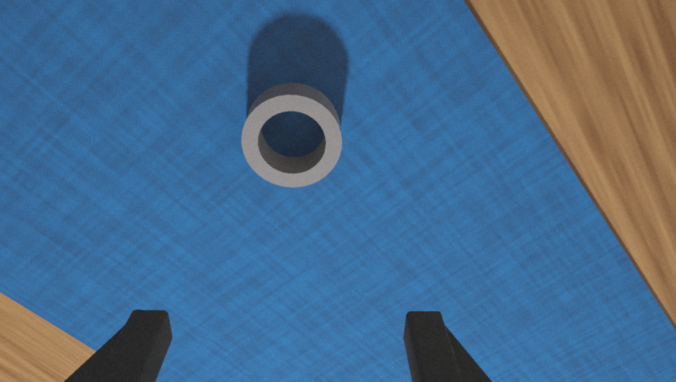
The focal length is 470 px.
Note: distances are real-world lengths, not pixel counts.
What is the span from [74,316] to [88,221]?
74mm

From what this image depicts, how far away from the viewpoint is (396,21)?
0.699 ft

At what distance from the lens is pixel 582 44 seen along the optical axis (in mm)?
224

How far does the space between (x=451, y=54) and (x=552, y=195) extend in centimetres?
10.4

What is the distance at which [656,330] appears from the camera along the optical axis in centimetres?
32.0

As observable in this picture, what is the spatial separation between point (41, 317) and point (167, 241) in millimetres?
101

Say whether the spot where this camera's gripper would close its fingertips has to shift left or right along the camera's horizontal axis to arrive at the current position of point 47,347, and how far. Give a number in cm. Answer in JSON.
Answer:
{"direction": "left", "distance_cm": 17.9}

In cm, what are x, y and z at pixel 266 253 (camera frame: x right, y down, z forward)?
(-4.2, 3.7, 27.3)

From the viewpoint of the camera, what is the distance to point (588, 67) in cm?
23.0

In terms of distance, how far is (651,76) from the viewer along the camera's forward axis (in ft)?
0.767

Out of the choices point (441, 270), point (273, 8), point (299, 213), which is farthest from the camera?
point (441, 270)

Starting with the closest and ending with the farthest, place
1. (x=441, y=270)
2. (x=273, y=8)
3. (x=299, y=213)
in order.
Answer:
(x=273, y=8) → (x=299, y=213) → (x=441, y=270)

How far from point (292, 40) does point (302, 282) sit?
0.471ft

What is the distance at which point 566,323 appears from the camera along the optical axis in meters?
0.313

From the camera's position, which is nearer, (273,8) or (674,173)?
(273,8)

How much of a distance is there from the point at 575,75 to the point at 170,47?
19.6cm

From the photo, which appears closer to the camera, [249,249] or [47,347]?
[249,249]

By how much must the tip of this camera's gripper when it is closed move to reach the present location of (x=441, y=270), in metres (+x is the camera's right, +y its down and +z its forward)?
(0.074, 0.021, 0.188)

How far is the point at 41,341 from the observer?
0.300 metres

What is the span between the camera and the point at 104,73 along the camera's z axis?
0.218 m

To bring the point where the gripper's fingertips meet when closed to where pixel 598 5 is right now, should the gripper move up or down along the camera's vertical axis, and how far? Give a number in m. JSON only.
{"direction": "up", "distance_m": 0.114}

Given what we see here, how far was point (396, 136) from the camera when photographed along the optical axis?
241 millimetres

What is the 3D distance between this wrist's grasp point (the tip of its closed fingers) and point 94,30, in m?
0.179

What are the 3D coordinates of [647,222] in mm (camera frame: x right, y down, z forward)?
(185, 19, 278)

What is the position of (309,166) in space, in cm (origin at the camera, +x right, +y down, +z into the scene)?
(-1.4, -1.2, 22.9)

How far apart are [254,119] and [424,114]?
8.5 centimetres
